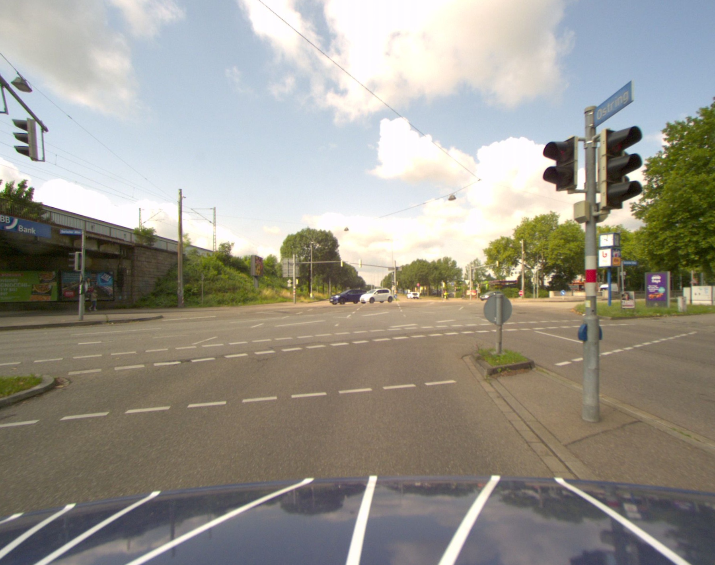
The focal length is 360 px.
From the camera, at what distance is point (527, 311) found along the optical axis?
25.0 m

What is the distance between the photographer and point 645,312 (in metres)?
20.4

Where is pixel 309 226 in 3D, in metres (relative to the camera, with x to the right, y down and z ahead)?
(-8.46, -9.90, 66.00)

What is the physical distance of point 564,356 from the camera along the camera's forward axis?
30.1ft

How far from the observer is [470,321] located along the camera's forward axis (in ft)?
61.2

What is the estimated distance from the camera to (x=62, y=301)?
3231 cm

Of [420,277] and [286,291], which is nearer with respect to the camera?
[286,291]

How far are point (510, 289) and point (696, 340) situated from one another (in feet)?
200

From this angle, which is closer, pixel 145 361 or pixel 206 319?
pixel 145 361

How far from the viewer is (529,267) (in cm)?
7391

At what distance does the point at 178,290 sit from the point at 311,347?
33.8 meters

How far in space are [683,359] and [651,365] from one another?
1.52 metres

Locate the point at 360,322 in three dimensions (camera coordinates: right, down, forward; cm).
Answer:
(19, 195, 1743)

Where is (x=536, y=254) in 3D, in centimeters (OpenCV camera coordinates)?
(3547, -536, 7008)

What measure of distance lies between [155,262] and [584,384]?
4202 cm

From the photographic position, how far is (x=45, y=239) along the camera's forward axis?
27640mm

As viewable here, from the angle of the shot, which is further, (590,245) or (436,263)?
(436,263)

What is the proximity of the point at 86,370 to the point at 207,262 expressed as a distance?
129 feet

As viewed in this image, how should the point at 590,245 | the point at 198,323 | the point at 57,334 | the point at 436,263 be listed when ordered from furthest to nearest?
the point at 436,263 > the point at 590,245 > the point at 198,323 > the point at 57,334

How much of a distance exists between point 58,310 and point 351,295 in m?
25.9

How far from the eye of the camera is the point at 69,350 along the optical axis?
10.7 m

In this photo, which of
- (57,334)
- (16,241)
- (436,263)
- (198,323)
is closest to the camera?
(57,334)

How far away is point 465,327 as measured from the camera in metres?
16.0
